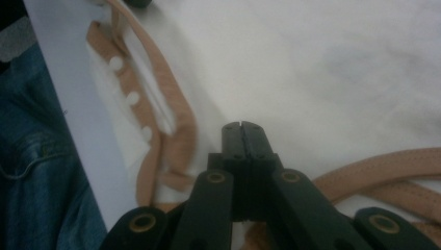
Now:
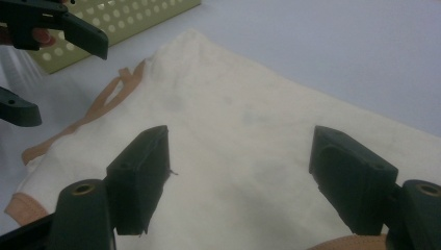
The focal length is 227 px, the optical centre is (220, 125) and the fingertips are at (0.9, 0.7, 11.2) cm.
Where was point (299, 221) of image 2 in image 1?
[374, 124]
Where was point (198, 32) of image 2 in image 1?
out of view
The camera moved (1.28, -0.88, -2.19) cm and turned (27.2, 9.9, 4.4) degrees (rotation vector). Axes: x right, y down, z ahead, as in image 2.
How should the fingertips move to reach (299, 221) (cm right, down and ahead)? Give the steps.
Same point in image 1: (374, 124)
Lens distortion: small
Without the rotation = (374, 124) rotated by (-27.2, -9.9, -4.4) degrees = (338, 223)
Shift in x = 338 - 299 = 39 px
Pixels from centre = 338 - 220 = 118 px
Depth = (focal length * move right - pixels from centre * move ahead) / shift = (227 * 1.28 - 118 * (-2.19)) / 39 = (290.56 - (-258.42)) / 39 = 548.98 / 39 = 14.1 cm
Right of the camera = (x - centre x) * depth / focal length = (299 - 220) * 14.1 / 227 = 4.9 cm
Down from the camera = (y - centre y) * depth / focal length = (221 - 125) * 14.1 / 227 = 6.0 cm
Offset = (right, down, depth) - fingertips = (4.9, 6.0, 14.1) - (0.9, 0.7, 11.2) = (4.0, 5.3, 2.9) cm
Between the fingers? no
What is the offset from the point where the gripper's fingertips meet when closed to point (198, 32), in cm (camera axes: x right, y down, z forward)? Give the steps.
Same point in image 1: out of view, so can't triangulate
Depth ~ 31.9 cm
Right of the camera = (x - centre x) * depth / focal length = (198 - 220) * 31.9 / 227 = -3.1 cm
Down from the camera = (y - centre y) * depth / focal length = (32 - 125) * 31.9 / 227 = -13.1 cm
Offset = (right, down, depth) - fingertips = (-3.1, -13.1, 31.9) - (0.9, 0.7, 11.2) = (-4.0, -13.8, 20.7) cm
Between the fingers? no
